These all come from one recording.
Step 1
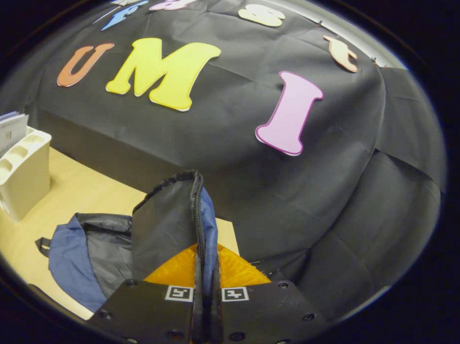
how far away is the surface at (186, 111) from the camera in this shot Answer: 0.445 m
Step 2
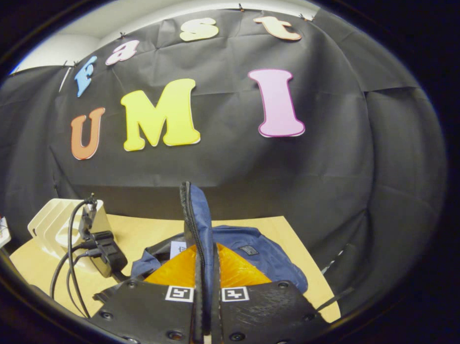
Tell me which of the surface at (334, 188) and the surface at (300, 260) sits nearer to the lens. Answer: the surface at (300, 260)
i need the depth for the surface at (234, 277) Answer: 0.078 m
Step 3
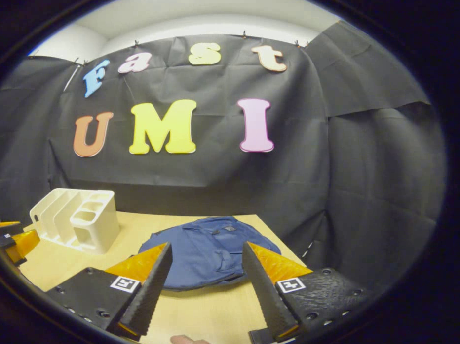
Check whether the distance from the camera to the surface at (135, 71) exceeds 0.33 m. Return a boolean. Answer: true
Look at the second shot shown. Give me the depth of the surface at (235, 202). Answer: 0.604 m
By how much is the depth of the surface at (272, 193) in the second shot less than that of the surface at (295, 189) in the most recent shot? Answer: 0.197 m
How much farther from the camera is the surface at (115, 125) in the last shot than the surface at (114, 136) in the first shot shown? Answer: 0.242 m
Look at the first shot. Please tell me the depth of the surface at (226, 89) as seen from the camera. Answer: 0.431 m
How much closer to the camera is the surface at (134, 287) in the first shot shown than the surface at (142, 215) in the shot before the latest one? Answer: 0.591 m
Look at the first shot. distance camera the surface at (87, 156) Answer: 0.457 m
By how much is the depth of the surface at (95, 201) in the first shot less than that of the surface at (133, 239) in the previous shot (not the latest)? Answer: 0.101 m
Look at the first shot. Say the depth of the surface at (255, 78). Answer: 0.424 m
